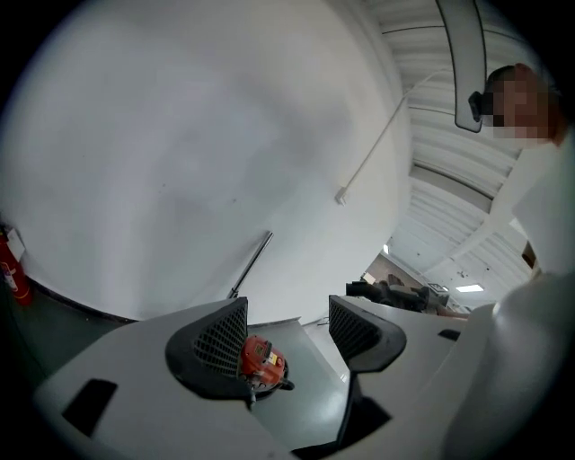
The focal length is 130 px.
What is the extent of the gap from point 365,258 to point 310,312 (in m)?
1.103

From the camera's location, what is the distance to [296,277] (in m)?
1.013

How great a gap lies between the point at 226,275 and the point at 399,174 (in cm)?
185.0

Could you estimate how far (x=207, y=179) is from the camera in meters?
0.403

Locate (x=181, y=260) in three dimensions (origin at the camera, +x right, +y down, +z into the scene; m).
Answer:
(-0.446, 0.122, 0.474)

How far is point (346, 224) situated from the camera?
40.01 inches

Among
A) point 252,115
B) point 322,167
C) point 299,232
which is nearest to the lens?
point 252,115

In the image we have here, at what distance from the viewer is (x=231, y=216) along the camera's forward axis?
1.688ft

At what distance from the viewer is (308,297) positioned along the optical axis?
1371 millimetres

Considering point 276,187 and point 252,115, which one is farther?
point 276,187

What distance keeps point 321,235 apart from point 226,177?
2.241ft

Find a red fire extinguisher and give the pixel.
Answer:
(10, 267)

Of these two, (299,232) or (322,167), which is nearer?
(322,167)

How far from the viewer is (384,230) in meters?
1.742

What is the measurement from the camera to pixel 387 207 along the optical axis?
4.588ft

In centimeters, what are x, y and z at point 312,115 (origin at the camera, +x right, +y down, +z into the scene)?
(10.1, -48.7, 46.6)

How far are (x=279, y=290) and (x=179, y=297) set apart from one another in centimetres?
67.1

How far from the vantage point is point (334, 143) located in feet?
1.946
